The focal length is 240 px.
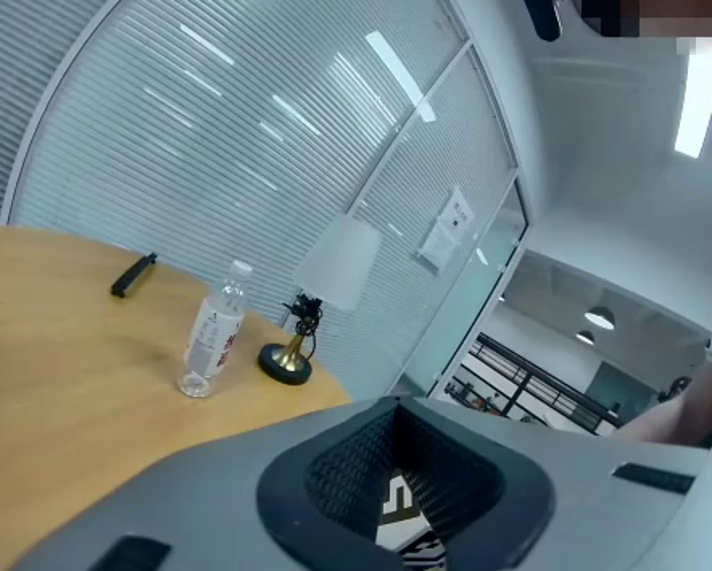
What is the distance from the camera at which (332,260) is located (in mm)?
483

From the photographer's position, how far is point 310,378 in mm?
603

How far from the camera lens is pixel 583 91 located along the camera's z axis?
1130mm

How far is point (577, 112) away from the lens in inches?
52.63

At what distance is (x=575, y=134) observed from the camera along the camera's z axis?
5.071 ft

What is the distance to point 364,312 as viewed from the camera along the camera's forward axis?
53.64 inches

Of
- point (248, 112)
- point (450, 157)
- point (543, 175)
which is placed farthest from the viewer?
point (543, 175)

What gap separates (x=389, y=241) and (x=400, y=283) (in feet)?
0.99

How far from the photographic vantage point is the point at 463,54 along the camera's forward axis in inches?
36.42

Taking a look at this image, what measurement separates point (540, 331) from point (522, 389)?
2191 mm

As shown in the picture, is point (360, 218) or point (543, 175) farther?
point (543, 175)

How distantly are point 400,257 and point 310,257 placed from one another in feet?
2.97

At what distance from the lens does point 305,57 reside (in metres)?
0.67

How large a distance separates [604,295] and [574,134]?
231.7cm

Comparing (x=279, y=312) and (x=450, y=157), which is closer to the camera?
(x=279, y=312)

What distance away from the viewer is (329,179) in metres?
0.93

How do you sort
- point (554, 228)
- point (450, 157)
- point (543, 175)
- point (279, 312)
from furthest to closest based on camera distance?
point (554, 228), point (543, 175), point (450, 157), point (279, 312)

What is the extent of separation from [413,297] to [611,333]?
3.94m

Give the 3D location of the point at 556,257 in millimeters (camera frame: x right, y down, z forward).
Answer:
(2147, -297, 2093)

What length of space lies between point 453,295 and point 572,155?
2.07m

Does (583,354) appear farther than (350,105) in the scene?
Yes

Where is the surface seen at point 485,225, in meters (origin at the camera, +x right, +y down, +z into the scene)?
(1.019, -0.482, 1.723)

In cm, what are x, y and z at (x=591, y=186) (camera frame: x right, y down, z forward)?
(261.8, -112.5, 186.4)
